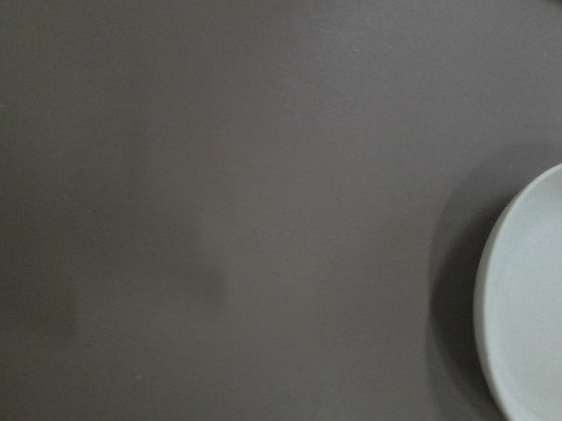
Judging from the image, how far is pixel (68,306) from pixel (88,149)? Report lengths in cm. 7.5 centimetres
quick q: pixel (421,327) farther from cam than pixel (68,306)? yep
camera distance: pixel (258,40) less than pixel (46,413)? nope
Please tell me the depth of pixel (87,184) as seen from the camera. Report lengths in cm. 21.3 centimetres
